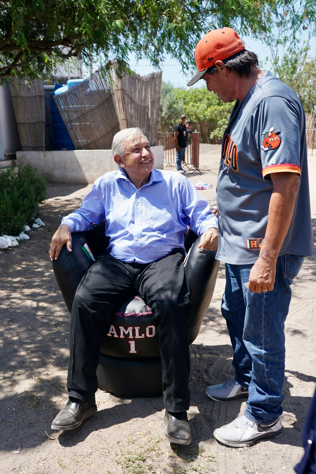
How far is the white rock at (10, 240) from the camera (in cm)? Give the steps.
Edge pixels: (2, 236), (18, 245)
Actual size ≈ 25.8 cm
Size in pixels = √((18 − 2)² + (245 − 236)²) = 18 px
Focal length ≈ 400 px
Distance from the camera = focal length × actual size / size in pixels = 400 × 25.8 / 18 = 573.3 cm
